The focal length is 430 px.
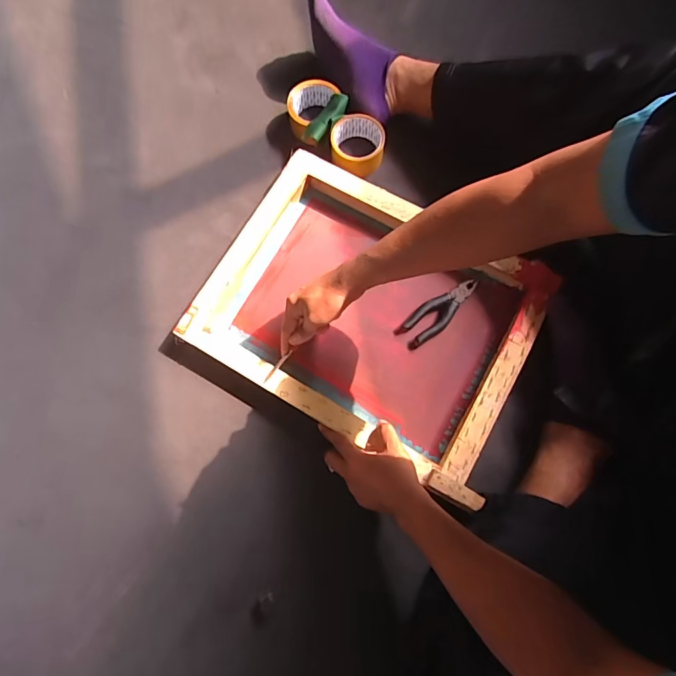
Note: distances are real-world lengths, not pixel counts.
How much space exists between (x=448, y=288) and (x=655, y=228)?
0.337 metres

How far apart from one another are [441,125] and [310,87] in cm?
23.0

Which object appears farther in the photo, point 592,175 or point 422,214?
point 422,214

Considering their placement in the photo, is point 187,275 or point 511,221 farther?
point 187,275

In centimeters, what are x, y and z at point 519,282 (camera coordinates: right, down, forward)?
(28.2, -8.6, 66.1)

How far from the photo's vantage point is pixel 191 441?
656 millimetres

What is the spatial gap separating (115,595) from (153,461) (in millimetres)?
178

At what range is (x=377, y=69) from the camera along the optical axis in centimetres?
71.1

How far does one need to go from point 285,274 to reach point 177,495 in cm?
37.6

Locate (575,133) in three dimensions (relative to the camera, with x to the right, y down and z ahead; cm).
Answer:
(32.6, -28.1, 58.4)

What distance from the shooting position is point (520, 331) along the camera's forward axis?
2.033 feet

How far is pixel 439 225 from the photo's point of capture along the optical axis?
0.461 metres

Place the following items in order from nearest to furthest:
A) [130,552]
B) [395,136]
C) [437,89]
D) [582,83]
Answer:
[582,83] → [130,552] → [437,89] → [395,136]

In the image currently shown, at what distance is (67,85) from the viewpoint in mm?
817

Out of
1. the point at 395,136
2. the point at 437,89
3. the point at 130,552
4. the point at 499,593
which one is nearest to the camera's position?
the point at 499,593

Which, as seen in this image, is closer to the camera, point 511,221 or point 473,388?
point 511,221

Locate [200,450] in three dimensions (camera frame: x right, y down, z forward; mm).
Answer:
(-209, 170, 646)

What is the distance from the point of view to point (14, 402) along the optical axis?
0.629m

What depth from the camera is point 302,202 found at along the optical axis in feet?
2.335

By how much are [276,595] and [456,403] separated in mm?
367

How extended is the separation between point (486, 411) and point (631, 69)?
45.5cm

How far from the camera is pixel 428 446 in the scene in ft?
2.042

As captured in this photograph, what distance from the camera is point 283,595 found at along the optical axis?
58.1cm
